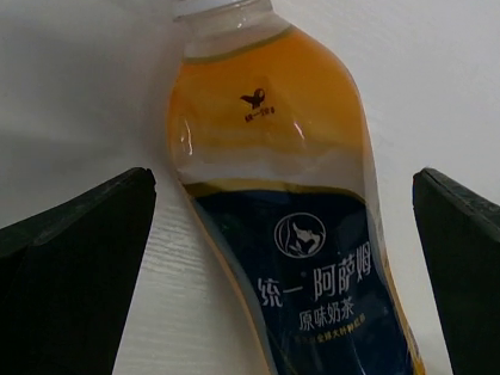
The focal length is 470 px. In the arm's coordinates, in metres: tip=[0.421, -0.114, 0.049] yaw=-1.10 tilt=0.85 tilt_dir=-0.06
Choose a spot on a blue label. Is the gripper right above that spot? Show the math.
Blue label: at (300, 251)
Where the gripper would land: (283, 178)
Gap right in the picture ~ -0.005 m (as if seen from straight overhead; perspective puts the point's pixel right of the landing spot)
Gap up in the picture ~ -0.015 m
Picture right, in the arm's axes = (cos(yaw), sin(yaw)) = (cos(-1.10), sin(-1.10)) = (0.454, -0.891)
Picture up, in the arm's axes = (-sin(yaw), cos(yaw)) = (0.891, 0.454)
Move = gap right * picture right + gap up * picture up = -0.005 * (0.454, -0.891) + (-0.015) * (0.891, 0.454) = (-0.016, -0.002) m
Target = tip + move = (0.421, -0.114) + (-0.016, -0.002) = (0.405, -0.116) m
Distance to move = sqrt((-0.016)**2 + (-0.002)**2) = 0.016 m
Lined up (within 0.02 m)? 0.016 < 0.02, so yes
